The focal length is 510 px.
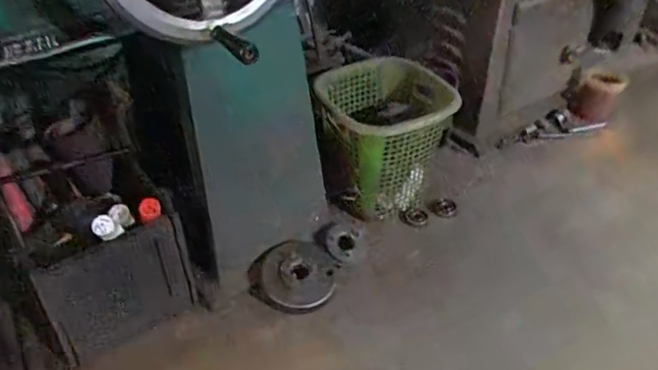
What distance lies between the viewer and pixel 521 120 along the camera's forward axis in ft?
4.630

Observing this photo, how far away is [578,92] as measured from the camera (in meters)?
1.370

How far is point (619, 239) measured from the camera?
1058 mm

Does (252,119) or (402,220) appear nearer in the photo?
(252,119)

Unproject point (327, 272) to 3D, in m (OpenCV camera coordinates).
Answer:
(-0.002, 0.171, 0.984)

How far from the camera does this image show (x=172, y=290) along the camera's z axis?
0.952 metres

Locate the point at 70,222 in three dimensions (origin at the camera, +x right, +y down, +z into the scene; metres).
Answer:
(-0.459, 0.066, 0.899)

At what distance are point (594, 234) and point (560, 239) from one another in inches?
2.75

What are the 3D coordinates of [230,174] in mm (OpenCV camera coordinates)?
(-189, -20, 970)

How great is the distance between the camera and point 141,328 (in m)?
0.953

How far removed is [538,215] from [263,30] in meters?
0.713

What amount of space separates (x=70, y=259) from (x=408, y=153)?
2.166 ft

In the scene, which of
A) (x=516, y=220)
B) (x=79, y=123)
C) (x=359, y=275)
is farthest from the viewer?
(x=516, y=220)

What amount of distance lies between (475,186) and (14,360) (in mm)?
935

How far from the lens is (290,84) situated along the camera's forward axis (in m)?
0.841

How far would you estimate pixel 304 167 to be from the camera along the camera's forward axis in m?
0.976

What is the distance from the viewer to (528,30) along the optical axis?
4.060 ft

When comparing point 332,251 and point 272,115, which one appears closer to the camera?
point 272,115

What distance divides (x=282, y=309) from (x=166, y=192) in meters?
0.314

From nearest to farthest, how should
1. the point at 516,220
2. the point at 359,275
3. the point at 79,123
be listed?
the point at 79,123 → the point at 359,275 → the point at 516,220

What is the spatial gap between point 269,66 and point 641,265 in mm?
844

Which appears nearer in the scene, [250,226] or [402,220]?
[250,226]

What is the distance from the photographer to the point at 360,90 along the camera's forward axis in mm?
1154
